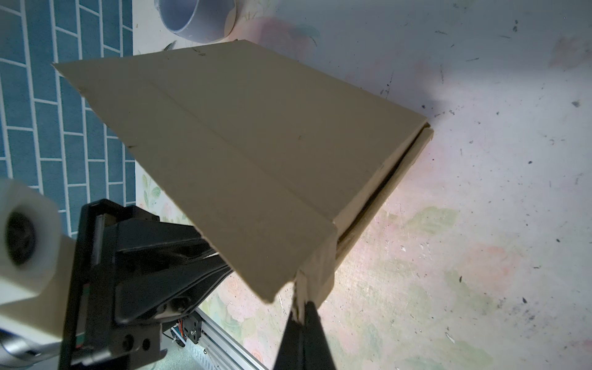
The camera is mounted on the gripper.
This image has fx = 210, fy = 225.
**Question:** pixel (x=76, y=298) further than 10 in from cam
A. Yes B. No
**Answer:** B.

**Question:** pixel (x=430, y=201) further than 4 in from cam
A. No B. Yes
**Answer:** B.

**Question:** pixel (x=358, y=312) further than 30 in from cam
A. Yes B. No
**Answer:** B.

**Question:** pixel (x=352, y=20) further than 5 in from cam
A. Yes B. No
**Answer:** A.

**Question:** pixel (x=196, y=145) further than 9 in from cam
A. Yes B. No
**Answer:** B.

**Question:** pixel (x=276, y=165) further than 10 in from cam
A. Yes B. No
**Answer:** B.

